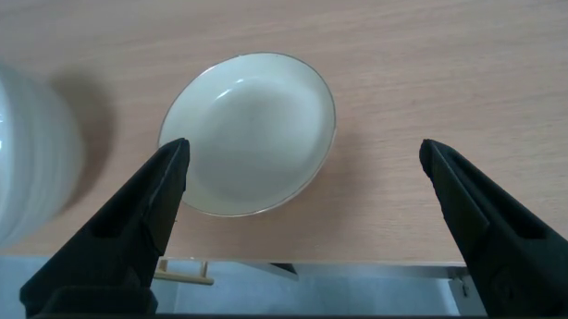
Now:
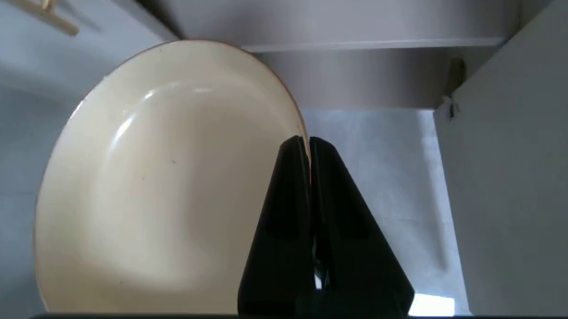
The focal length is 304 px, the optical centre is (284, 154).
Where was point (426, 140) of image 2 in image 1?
[446, 302]
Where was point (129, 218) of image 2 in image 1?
out of view
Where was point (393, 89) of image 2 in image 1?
hidden
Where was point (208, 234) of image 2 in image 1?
out of view
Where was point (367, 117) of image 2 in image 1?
[391, 279]
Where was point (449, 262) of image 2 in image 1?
out of view
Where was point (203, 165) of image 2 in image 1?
out of view
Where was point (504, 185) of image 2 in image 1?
out of view
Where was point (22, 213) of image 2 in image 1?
out of view
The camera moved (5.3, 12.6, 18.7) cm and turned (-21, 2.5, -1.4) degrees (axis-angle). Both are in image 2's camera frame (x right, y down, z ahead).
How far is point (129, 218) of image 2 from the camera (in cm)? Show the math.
In image 1: out of view, so can't triangulate
Estimated depth ≈ 17.6 cm
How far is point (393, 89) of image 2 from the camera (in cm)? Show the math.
In image 1: hidden, so can't triangulate
Estimated depth ≈ 65.5 cm
